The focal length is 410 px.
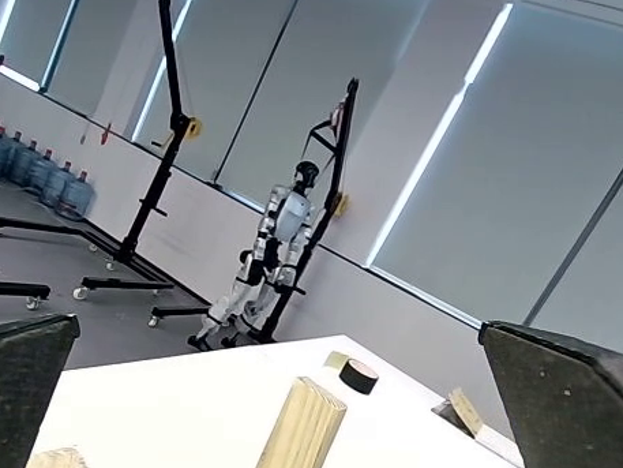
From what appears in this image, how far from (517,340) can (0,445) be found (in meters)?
0.10

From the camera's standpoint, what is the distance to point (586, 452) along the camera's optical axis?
62mm

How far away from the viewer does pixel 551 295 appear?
233.5 cm

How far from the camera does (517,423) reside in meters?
0.08

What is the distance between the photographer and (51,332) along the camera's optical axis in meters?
0.08

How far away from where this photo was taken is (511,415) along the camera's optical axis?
84mm

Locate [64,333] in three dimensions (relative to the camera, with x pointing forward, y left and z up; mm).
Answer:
(88, 55, -22)

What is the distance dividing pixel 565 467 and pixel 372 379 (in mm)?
987

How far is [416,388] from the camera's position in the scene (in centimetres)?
127.8

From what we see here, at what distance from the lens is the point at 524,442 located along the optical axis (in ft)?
0.26

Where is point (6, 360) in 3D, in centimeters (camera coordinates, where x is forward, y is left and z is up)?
(6.8, 5.4, -2.2)

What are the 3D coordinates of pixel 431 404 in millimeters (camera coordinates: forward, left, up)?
(1186, -356, -504)

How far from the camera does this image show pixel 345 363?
40.54 inches

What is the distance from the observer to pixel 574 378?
0.218 feet
